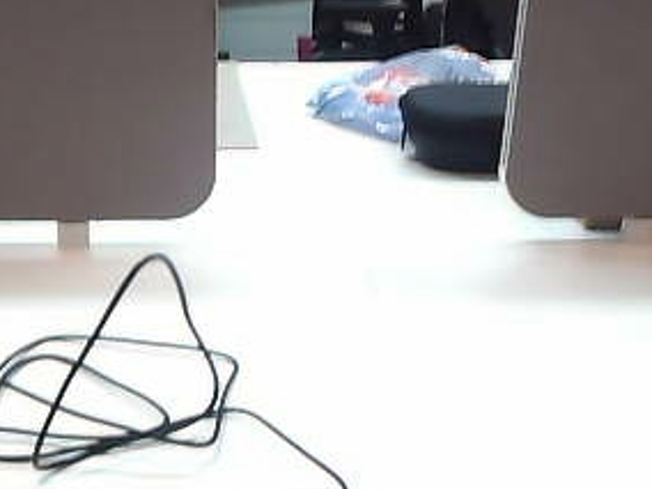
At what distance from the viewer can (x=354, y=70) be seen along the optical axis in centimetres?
142.0

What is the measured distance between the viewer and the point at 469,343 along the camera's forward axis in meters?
0.614

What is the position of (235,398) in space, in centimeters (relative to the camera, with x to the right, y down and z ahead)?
(-4.6, 7.9, 53.3)

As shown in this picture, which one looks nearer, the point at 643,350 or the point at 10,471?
the point at 10,471

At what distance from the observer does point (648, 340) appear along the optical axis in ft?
2.070

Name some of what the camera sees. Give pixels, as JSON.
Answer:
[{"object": "thin black cable", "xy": [97, 396]}]

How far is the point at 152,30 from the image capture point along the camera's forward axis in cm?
68.9

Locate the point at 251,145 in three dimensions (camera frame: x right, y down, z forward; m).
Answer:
(-0.073, -0.096, 1.026)

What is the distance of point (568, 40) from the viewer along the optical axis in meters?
0.727

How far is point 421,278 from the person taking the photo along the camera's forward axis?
708 millimetres

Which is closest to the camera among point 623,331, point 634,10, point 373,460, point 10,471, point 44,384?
point 10,471

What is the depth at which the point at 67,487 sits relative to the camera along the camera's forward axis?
443mm

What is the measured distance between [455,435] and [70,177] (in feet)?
1.146

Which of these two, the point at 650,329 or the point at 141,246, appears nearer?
the point at 650,329

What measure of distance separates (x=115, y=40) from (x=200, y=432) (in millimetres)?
305

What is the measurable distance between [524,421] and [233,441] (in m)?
0.146

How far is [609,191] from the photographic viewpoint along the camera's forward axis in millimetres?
774

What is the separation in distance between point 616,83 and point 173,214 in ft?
1.023
